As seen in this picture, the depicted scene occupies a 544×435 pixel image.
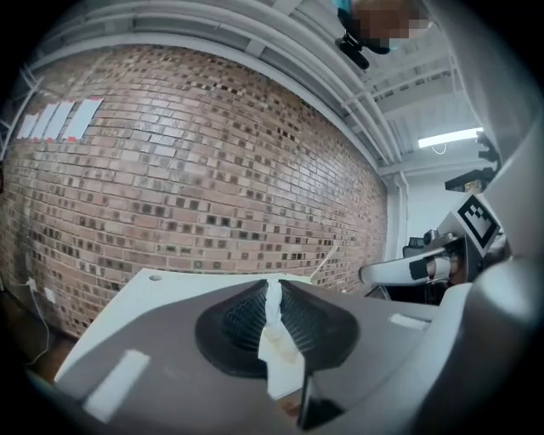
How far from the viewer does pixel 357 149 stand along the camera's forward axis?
1608 millimetres

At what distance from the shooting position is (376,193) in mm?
1932

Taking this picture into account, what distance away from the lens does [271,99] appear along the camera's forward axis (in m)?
0.83

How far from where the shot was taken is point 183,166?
0.54m

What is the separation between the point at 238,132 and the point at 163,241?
0.74 metres

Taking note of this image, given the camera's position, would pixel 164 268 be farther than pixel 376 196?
No

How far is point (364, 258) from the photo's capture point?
1573mm

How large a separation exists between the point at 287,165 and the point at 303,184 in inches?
7.73

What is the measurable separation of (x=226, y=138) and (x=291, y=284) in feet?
2.66

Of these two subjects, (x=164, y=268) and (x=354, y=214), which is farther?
(x=354, y=214)

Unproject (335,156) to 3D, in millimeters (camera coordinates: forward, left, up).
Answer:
(1229, -680, 645)

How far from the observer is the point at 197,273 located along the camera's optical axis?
56.7 centimetres

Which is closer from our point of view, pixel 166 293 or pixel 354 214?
pixel 166 293

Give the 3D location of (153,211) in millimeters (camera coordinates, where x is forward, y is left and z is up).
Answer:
(471, 556, 20)

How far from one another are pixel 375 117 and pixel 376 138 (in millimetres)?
376

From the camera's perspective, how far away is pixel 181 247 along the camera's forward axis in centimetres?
53.5

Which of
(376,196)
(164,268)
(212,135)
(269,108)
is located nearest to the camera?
(164,268)

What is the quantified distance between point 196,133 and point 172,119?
175 millimetres

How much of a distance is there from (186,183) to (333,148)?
1407mm

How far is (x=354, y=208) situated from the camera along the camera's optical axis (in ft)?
4.58

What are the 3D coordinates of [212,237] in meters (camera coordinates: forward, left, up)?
(0.618, 0.305, -0.109)

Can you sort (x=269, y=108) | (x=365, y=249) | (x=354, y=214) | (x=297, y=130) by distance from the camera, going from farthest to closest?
(x=365, y=249) > (x=354, y=214) > (x=297, y=130) > (x=269, y=108)

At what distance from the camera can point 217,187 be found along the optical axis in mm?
633
